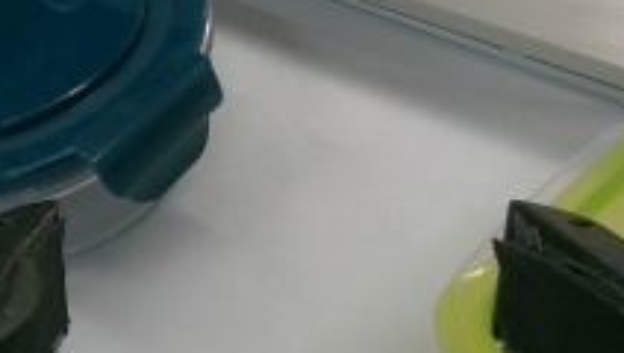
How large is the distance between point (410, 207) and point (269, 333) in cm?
7.1

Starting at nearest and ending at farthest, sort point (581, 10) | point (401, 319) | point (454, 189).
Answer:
point (401, 319), point (454, 189), point (581, 10)

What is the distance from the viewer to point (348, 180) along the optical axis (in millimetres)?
248

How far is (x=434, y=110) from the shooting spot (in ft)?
0.887

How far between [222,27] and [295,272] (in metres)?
0.137

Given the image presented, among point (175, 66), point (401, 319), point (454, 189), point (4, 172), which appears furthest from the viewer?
point (454, 189)

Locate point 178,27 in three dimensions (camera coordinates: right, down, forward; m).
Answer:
(-0.041, -0.045, 0.194)

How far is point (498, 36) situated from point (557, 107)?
1.53 inches

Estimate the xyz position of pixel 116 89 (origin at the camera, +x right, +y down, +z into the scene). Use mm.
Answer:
(-56, -25, 178)

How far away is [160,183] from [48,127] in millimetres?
34

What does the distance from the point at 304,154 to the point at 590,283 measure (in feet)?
0.579

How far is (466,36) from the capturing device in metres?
0.291

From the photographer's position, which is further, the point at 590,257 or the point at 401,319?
the point at 401,319

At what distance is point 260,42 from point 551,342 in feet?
0.753

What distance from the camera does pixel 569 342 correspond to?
0.087 m

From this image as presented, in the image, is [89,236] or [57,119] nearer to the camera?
[57,119]

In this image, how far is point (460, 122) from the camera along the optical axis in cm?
26.7

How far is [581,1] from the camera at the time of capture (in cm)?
29.2

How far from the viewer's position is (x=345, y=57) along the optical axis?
0.954ft

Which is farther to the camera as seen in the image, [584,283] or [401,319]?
[401,319]

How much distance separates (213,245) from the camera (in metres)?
0.228

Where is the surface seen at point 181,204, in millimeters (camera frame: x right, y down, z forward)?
(-50, 11, 240)

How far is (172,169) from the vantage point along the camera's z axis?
181 mm
